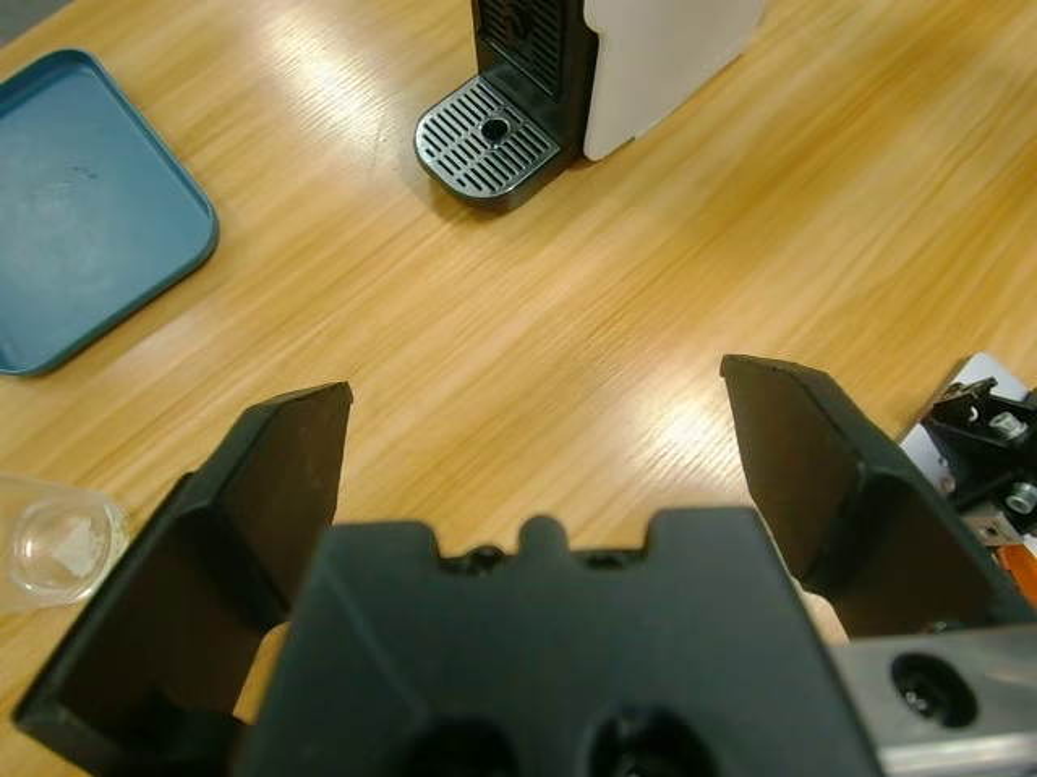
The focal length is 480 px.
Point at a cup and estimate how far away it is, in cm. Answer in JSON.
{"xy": [59, 541], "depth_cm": 27.2}
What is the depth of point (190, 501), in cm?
6.7
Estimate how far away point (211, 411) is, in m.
0.295
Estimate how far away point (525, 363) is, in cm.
30.9
